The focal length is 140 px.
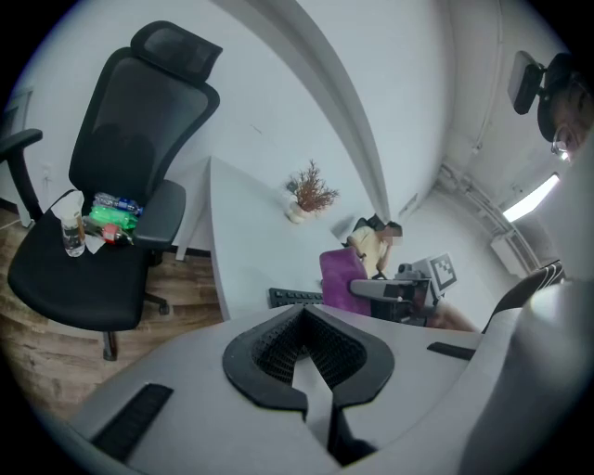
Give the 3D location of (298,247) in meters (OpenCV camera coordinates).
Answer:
(-0.006, 0.034, 0.506)

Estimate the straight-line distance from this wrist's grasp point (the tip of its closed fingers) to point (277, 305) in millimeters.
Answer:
138

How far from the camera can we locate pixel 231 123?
0.512m

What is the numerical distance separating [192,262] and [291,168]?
3.294 ft

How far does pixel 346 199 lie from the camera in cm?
140.7

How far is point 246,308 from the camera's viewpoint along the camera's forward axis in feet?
0.653

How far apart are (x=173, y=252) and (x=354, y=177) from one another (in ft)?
5.368

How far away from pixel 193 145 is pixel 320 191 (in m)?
0.643

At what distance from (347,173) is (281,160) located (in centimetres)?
63.6

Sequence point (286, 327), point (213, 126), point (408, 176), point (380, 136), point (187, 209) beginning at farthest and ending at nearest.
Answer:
point (408, 176), point (380, 136), point (187, 209), point (213, 126), point (286, 327)

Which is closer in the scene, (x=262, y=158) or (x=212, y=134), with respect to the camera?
(x=212, y=134)

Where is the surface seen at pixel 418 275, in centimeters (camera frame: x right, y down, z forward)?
(19.5, 6.2, 18.8)

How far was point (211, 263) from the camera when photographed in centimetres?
103.3

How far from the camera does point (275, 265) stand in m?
0.333

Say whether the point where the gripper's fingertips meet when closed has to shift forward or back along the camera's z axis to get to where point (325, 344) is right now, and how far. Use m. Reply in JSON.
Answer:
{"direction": "back", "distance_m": 0.031}

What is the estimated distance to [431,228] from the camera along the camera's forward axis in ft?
7.818

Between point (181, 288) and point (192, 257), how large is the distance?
28.6 centimetres

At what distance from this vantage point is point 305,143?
76.6cm

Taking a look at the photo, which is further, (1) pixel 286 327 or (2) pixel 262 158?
(2) pixel 262 158

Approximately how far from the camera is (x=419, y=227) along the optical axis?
2543 millimetres

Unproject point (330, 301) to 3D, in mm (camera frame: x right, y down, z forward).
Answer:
(50, 103, 215)

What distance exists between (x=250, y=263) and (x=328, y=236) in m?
0.771

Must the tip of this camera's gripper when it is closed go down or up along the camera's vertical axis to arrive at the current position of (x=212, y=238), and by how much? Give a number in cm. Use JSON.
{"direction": "up", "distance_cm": 5.1}

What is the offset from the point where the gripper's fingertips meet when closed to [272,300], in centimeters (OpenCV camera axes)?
(-5.6, 5.4, 11.8)

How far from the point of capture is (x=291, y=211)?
2.170 ft

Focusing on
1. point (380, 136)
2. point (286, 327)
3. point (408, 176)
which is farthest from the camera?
point (408, 176)

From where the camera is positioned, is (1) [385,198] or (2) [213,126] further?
(1) [385,198]
